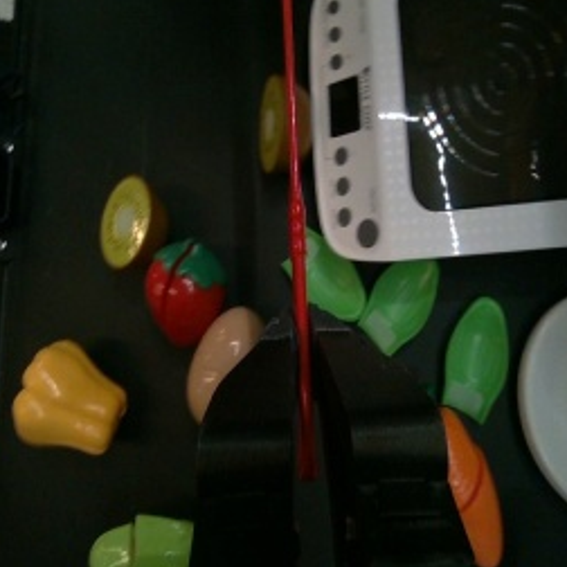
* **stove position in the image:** [457, 118]
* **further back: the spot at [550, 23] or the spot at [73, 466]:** spot at [73, 466]
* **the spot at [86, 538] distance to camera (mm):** 237
